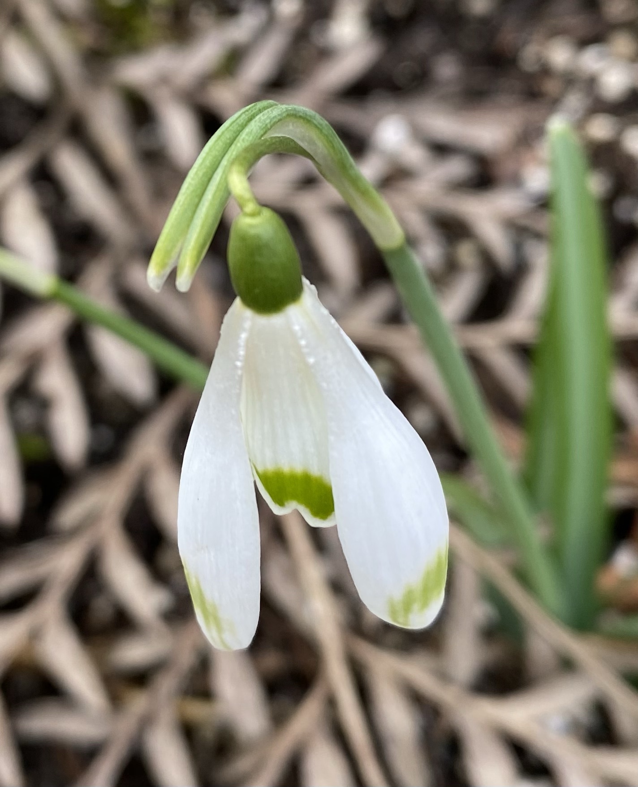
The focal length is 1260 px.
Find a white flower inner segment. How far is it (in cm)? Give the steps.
Position in the image: (285, 423)
Edge pixels: (264, 315), (310, 523)
Size in the image = √((310 − 264)² + (523 − 315)²) = 213 px
Actual size ≈ 1.5 cm
Depth = focal length × actual size / size in the image = 1260 × 1.5 / 213 = 8.9 cm
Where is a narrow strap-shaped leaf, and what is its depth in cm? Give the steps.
Position in the image: (573, 380)
Edge pixels: (565, 124), (576, 624)
Size in the image = √((576 − 565)² + (624 − 124)²) = 500 px
Actual size ≈ 5.5 cm
Depth = focal length × actual size / size in the image = 1260 × 5.5 / 500 = 13.9 cm
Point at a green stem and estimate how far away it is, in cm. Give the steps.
Position in the image: (473, 419)
Edge pixels: (398, 250), (558, 611)
Size in the image = √((558 − 398)² + (611 − 250)²) = 395 px
Actual size ≈ 3.6 cm
Depth = focal length × actual size / size in the image = 1260 × 3.6 / 395 = 11.5 cm
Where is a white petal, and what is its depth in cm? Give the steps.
Position in the image: (222, 500)
Edge pixels: (222, 646), (236, 302)
Size in the image = √((236 − 222)² + (646 − 302)²) = 344 px
Actual size ≈ 2.3 cm
Depth = focal length × actual size / size in the image = 1260 × 2.3 / 344 = 8.4 cm
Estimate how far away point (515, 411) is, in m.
0.185
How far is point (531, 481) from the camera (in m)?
0.159
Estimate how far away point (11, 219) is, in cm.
18.6
